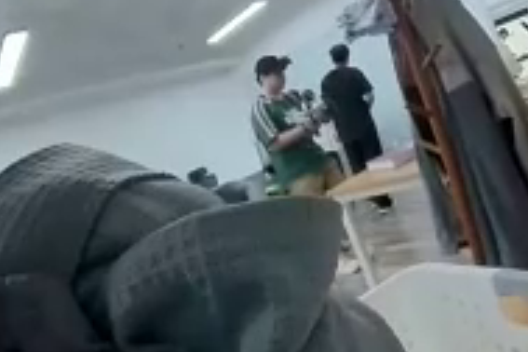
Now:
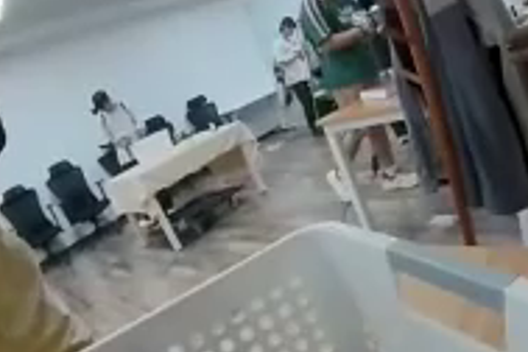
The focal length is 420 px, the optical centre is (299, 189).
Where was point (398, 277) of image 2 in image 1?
[502, 298]
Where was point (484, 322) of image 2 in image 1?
out of view
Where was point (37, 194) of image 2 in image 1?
hidden
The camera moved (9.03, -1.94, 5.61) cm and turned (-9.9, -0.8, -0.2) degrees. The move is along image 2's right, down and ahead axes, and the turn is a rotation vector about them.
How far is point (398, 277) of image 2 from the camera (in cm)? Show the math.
In image 1: (502, 298)
Lens distortion: too large to triangulate
Estimated depth ≈ 22.2 cm
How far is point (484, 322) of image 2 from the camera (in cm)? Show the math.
In image 1: out of view, so can't triangulate
Estimated depth ≈ 17.0 cm
